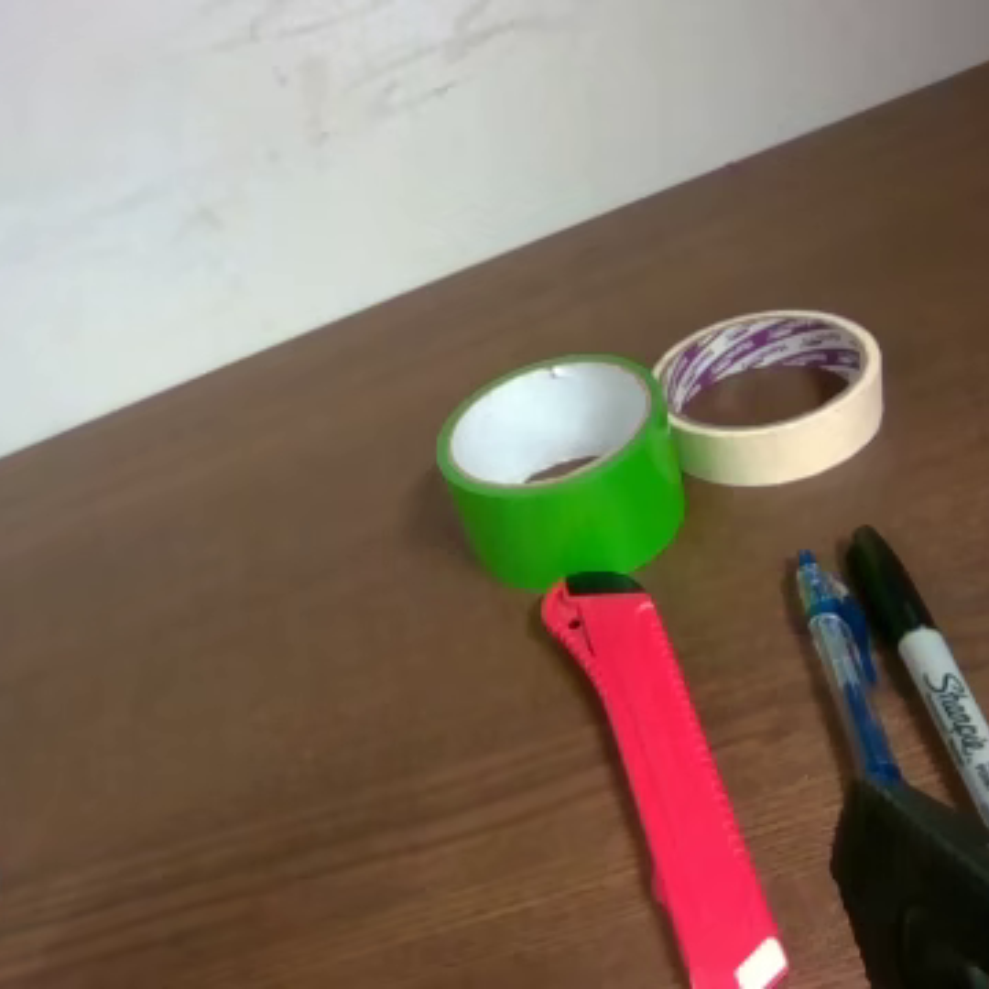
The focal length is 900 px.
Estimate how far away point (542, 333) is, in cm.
50.6
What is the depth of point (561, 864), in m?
0.26
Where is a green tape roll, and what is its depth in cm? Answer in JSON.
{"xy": [570, 410], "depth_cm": 37.8}
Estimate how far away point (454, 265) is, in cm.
61.6
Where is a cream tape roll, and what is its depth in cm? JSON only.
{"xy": [789, 339], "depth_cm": 39.0}
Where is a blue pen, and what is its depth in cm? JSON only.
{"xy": [850, 677], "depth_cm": 26.4}
